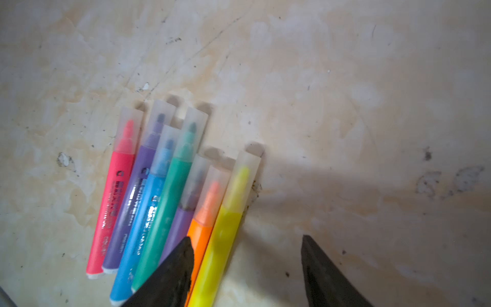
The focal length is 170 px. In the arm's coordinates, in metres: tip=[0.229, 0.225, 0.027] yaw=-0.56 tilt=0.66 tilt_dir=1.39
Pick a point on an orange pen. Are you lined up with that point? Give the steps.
Orange pen: at (200, 234)
Going straight down, the gripper lands at: (257, 236)
Gap right in the image ≈ -0.035 m
Gap up in the image ≈ 0.002 m
Image right, in the arm's axes = (cos(yaw), sin(yaw)) = (cos(-0.56), sin(-0.56)) = (0.847, -0.531)
Image up, in the arm's axes = (-sin(yaw), cos(yaw)) = (0.531, 0.847)
Move = gap right × image right + gap up × image up = -0.035 × (0.847, -0.531) + 0.002 × (0.531, 0.847) = (-0.029, 0.020) m
Goal = tip + move = (0.229, 0.225) + (-0.029, 0.020) = (0.200, 0.245) m
Length of the move = √((-0.029)² + 0.020²) = 0.035 m
Lined up (within 0.02 m)? 0.035 ≥ 0.02, so no
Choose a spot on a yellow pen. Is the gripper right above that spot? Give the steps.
Yellow pen: at (225, 234)
Going straight down, the gripper lands at: (257, 236)
Gap right in the image ≈ -0.018 m
Gap up in the image ≈ 0.003 m
Image right, in the arm's axes = (cos(yaw), sin(yaw)) = (cos(-0.56), sin(-0.56)) = (0.847, -0.531)
Image up, in the arm's axes = (-sin(yaw), cos(yaw)) = (0.531, 0.847)
Move = gap right × image right + gap up × image up = -0.018 × (0.847, -0.531) + 0.003 × (0.531, 0.847) = (-0.014, 0.012) m
Goal = tip + move = (0.229, 0.225) + (-0.014, 0.012) = (0.215, 0.237) m
Length of the move = √((-0.014)² + 0.012²) = 0.018 m
Lined up (within 0.02 m)? 0.018 < 0.02, so yes
